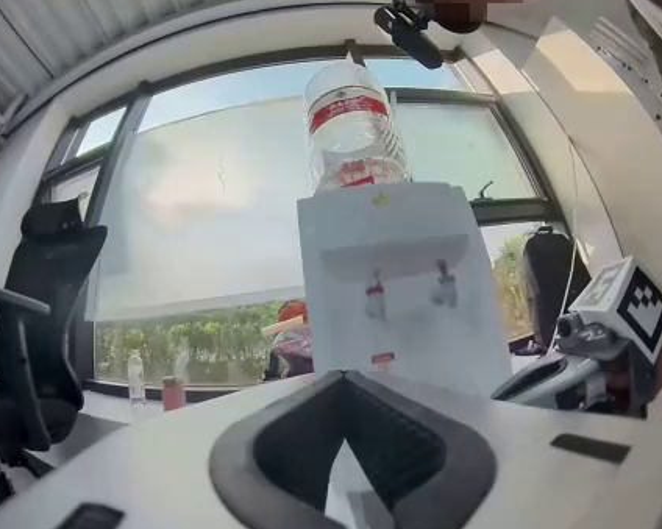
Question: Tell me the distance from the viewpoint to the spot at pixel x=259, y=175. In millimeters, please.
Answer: 1116

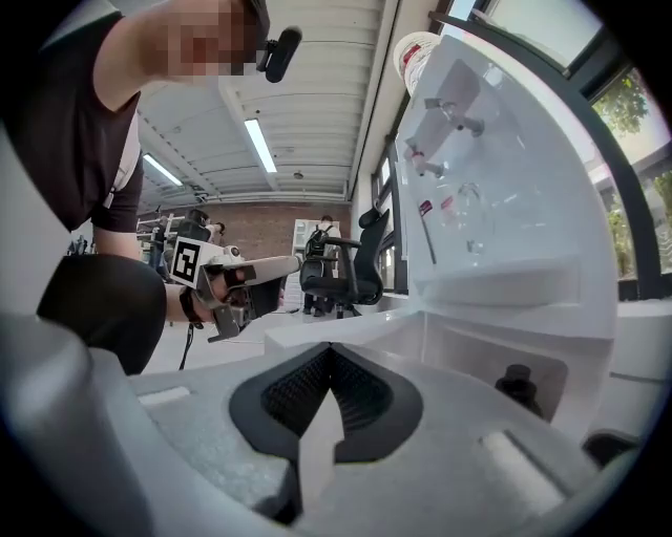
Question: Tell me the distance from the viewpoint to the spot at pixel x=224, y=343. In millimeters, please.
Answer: 901

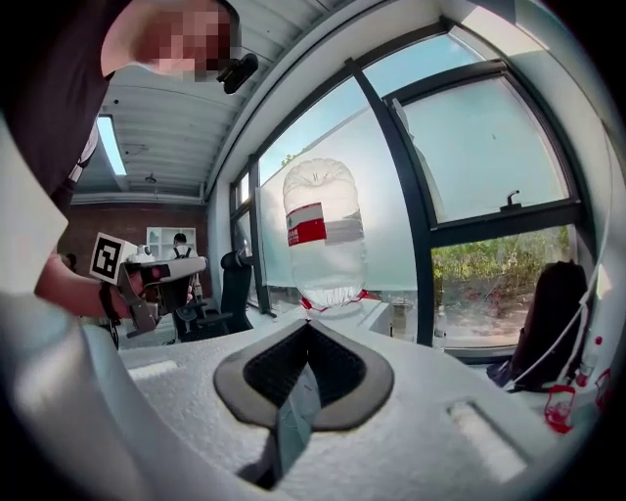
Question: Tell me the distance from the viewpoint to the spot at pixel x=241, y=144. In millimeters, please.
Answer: 1592

